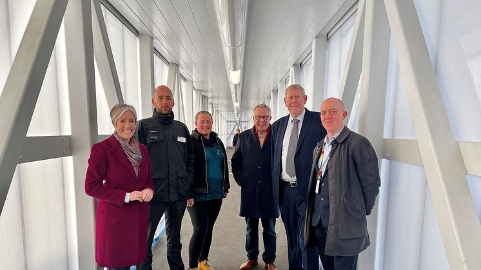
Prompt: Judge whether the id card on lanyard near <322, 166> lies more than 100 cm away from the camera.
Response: yep

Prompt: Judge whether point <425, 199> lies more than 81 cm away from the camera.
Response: yep

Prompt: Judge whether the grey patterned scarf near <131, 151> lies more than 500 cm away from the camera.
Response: nope

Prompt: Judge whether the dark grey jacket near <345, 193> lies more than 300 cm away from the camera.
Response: nope

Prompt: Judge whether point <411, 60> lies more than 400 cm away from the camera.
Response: nope

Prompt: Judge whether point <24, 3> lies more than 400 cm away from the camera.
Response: nope

